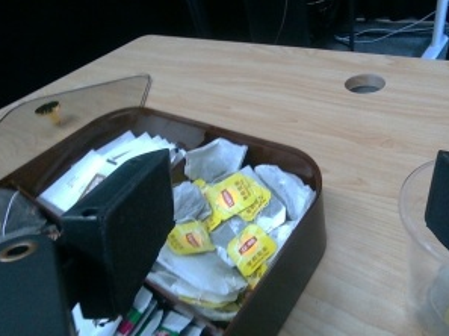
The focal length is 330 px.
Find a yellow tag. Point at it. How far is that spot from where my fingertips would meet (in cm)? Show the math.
Where the fingertips would meet: at (293, 173), depth ≈ 11.2 cm
Yellow tag: at (253, 245), depth ≈ 21.7 cm
Ahead = object depth − fingertip depth = 21.7 − 11.2 = 10.5 cm
Right of the fingertips ≈ -1.8 cm
Down from the fingertips ≈ 5.4 cm
Straight-line distance = √(ahead² + right² + down²) = √(10.5² + (-1.8)² + 5.4²) = 11.9 cm
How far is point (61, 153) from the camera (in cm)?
31.3
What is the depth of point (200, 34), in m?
1.609
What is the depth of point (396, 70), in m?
0.427
